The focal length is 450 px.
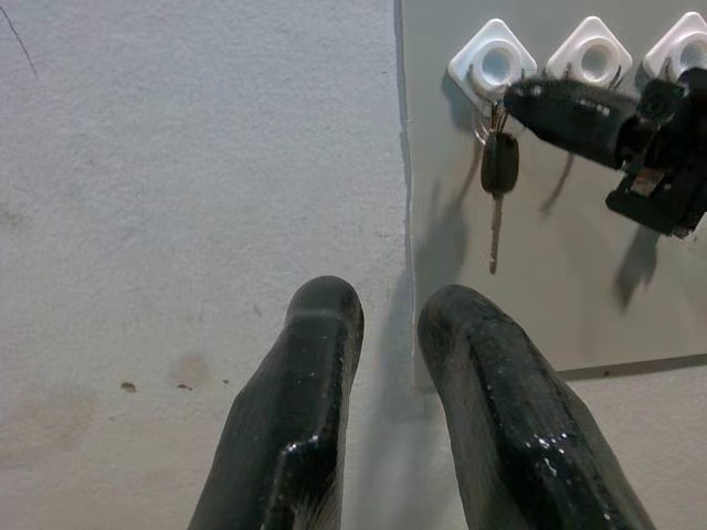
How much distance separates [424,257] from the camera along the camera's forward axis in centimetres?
28.2

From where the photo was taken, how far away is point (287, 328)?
0.08 metres

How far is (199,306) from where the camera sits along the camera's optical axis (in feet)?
0.91

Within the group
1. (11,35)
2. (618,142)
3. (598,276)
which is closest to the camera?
(618,142)

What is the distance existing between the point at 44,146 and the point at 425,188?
21.6 centimetres

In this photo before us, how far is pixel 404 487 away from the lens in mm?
326

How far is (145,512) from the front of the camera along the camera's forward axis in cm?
31.1

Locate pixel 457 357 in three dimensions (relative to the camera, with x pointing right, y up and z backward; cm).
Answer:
(1.7, -1.6, -7.8)

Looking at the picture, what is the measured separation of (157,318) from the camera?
0.911ft

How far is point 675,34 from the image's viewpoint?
0.26 metres

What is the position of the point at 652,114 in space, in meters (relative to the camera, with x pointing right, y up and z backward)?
(0.111, 0.057, -0.169)

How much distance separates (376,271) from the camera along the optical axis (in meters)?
0.28

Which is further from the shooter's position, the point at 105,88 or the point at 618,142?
the point at 105,88

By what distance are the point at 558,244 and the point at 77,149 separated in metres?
0.29

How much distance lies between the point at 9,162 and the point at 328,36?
0.19 meters

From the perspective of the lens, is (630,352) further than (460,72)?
Yes

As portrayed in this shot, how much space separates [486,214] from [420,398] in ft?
0.43

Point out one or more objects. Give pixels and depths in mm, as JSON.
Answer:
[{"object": "black-headed key", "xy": [499, 167], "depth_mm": 246}]
